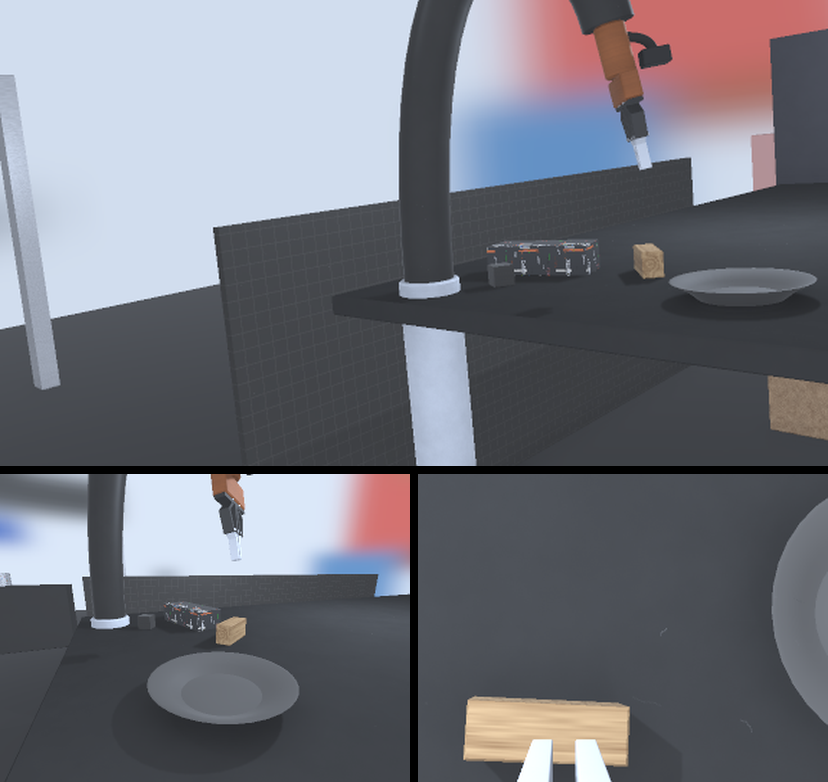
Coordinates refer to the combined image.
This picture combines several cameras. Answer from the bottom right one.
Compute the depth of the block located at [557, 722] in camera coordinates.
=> 9.9 in
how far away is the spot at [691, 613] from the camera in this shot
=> 12.2 in
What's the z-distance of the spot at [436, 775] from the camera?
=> 10.8 in
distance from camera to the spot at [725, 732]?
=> 12.1 in
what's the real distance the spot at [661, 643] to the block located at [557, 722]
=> 3.3 in
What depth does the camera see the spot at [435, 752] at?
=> 10.9 in
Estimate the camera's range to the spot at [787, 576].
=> 11.9 in
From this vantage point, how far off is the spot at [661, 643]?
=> 12.0 in
